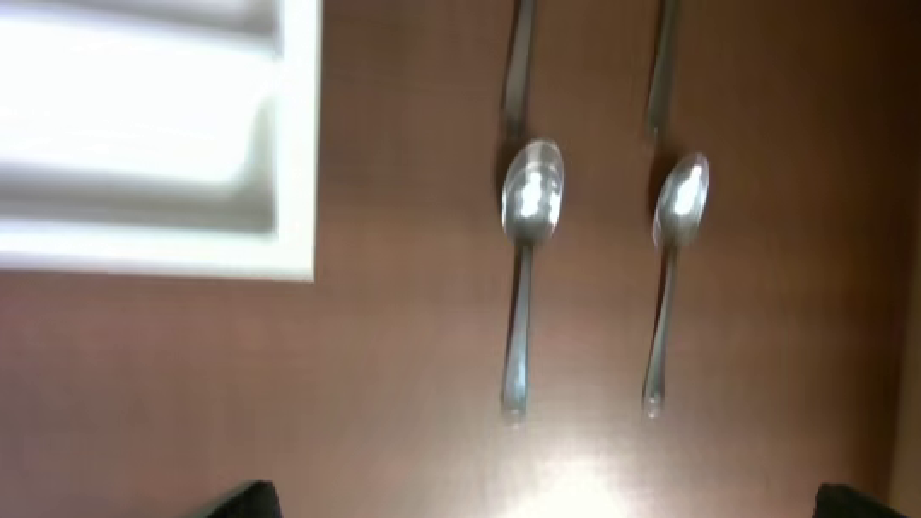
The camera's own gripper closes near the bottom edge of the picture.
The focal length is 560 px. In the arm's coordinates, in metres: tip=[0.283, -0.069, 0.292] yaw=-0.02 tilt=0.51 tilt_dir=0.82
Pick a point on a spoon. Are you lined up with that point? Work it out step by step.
Spoon: at (679, 207)
Where the gripper would land: (386, 333)
Offset right in the picture: about 0.218 m
Offset up in the picture: about 0.093 m
Picture right, in the arm's axes = (cos(yaw), sin(yaw)) = (cos(-0.02), sin(-0.02)) = (1.000, -0.020)
Picture up, in the arm's axes = (-sin(yaw), cos(yaw)) = (0.020, 1.000)
Move = offset right * picture right + offset up * picture up = 0.218 * (1.000, -0.020) + 0.093 * (0.020, 1.000) = (0.220, 0.089) m
Target = tip + move = (0.283, -0.069) + (0.220, 0.089) = (0.503, 0.020) m
Distance to move = sqrt(0.220^2 + 0.089^2) = 0.237 m
Lined up (within 0.02 m)? 0.237 >= 0.02, so no
